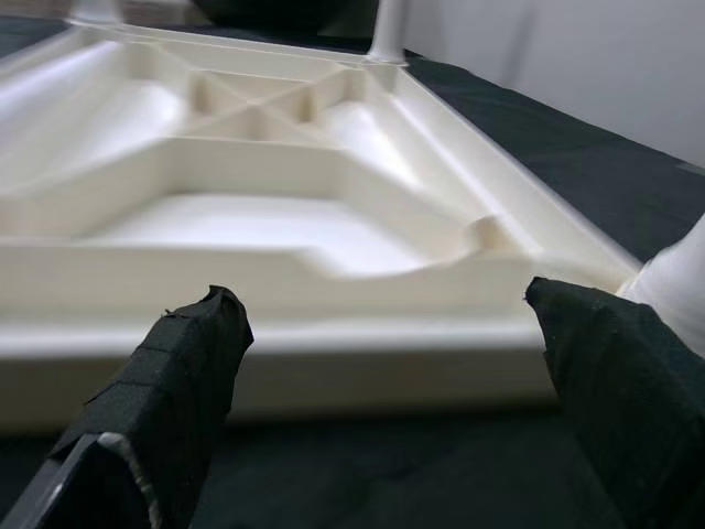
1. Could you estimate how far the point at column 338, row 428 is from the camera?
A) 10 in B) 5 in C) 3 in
B) 5 in
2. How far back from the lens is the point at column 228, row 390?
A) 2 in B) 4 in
B) 4 in
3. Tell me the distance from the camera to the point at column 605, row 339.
3 in
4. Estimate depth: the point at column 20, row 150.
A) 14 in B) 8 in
B) 8 in
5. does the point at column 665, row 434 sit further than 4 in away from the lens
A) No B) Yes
A) No
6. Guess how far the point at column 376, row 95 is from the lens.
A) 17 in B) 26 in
A) 17 in
